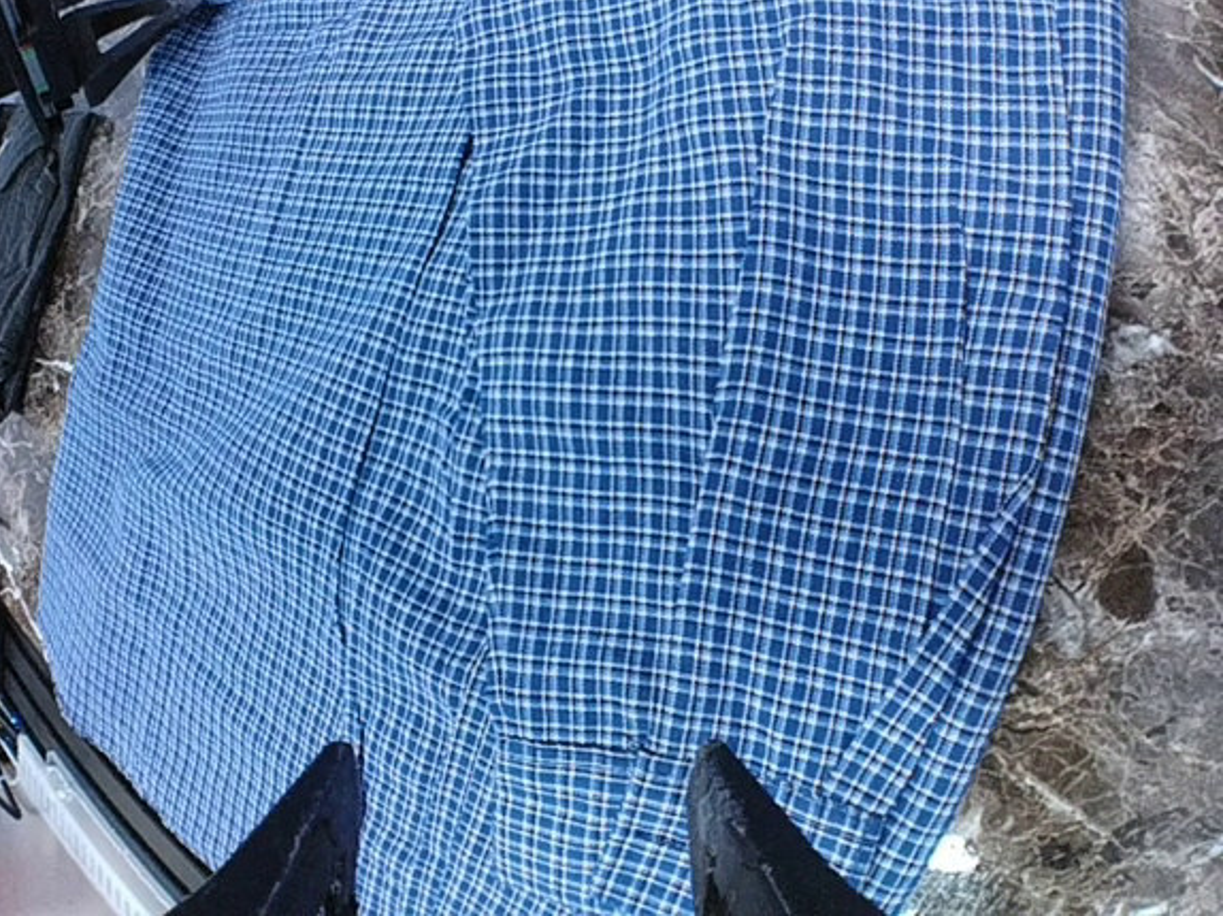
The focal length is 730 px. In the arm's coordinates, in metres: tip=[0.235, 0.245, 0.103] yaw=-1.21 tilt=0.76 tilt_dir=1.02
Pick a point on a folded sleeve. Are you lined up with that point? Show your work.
Folded sleeve: at (883, 363)
Going straight down, the gripper lands at: (699, 663)
Offset right in the picture ≈ 0.045 m
Offset up in the picture ≈ 0.068 m
Picture right, in the arm's axes = (cos(yaw), sin(yaw)) = (cos(-1.21), sin(-1.21)) = (0.353, -0.936)
Picture up, in the arm's axes = (-sin(yaw), cos(yaw)) = (0.936, 0.353)
Move = offset right × picture right + offset up × picture up = 0.045 × (0.353, -0.936) + 0.068 × (0.936, 0.353) = (0.080, -0.018) m
New position = tip + move = (0.235, 0.245) + (0.080, -0.018) = (0.315, 0.227) m
Length of the move = √(0.080² + (-0.018)²) = 0.082 m
Lined up (within 0.02 m)? 0.082 ≥ 0.02, so no
